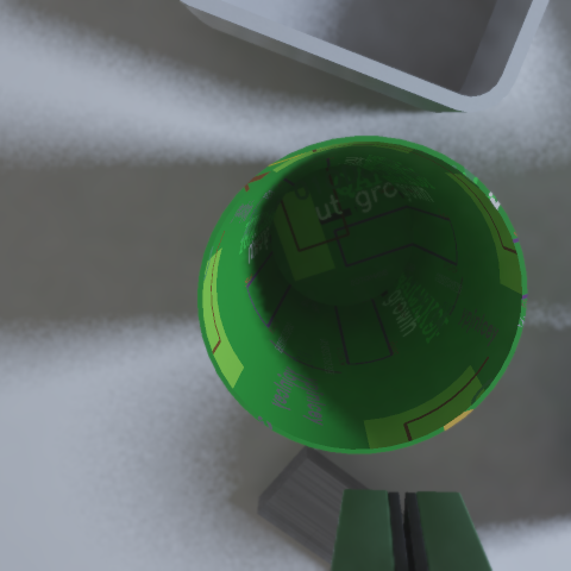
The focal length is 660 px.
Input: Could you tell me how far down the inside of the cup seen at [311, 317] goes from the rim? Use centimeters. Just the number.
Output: 7
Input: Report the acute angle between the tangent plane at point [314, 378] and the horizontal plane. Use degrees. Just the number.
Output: 82
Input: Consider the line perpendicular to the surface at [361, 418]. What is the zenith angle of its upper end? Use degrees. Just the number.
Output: 83
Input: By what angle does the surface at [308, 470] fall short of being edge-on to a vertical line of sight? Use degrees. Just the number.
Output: 89
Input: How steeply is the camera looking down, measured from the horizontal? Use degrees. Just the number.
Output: 75
